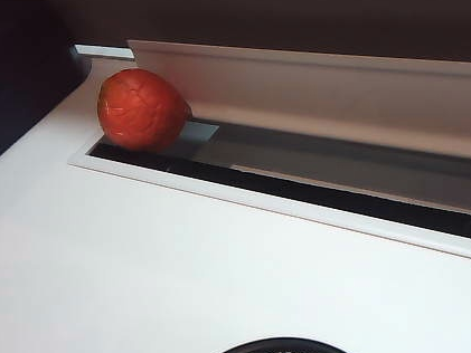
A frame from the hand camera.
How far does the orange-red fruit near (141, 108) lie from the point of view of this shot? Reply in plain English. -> Seen from the camera, the orange-red fruit near (141, 108) lies at a depth of 0.43m.
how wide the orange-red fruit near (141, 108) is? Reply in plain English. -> A gripper closing on the orange-red fruit near (141, 108) needs an opening of about 0.08m.
